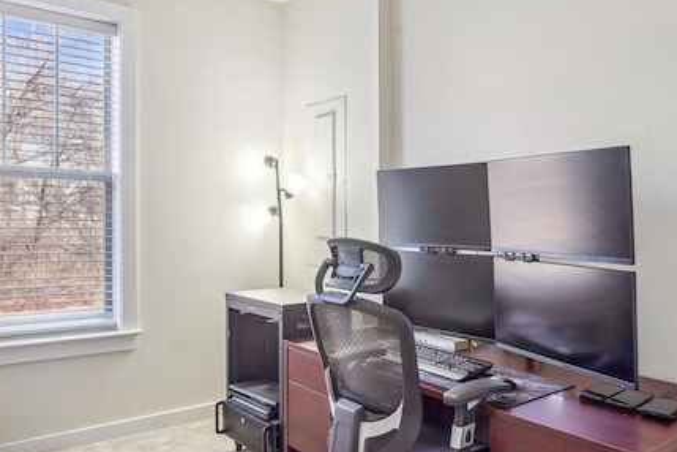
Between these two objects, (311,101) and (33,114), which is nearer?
(33,114)

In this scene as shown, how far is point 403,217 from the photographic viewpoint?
2.61m

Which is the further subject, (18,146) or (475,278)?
(18,146)

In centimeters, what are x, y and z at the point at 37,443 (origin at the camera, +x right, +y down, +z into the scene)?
(-161, 116, 277)

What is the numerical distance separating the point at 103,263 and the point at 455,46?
227 cm

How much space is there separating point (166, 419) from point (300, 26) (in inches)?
105

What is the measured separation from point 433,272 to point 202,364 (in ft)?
5.66

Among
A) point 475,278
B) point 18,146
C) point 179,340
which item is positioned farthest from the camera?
point 179,340

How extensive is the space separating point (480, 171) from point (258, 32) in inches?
80.6

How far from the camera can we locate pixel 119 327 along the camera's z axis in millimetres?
3075

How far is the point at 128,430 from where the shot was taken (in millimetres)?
3081

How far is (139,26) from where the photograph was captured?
3.10 meters

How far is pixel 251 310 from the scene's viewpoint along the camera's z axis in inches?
114

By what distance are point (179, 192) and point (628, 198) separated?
95.4 inches

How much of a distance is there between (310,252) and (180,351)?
1.03m

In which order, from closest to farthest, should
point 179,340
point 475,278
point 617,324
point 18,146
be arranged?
1. point 617,324
2. point 475,278
3. point 18,146
4. point 179,340

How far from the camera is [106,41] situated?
3.05m

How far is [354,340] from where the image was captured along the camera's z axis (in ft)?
5.99

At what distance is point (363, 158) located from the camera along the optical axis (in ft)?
10.3

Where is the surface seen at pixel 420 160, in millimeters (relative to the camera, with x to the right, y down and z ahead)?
(429, -351, 2951)

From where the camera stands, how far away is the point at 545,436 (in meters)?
1.58

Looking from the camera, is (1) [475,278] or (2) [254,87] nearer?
(1) [475,278]

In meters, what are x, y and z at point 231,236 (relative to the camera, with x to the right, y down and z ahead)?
(-0.71, 0.07, 3.53)
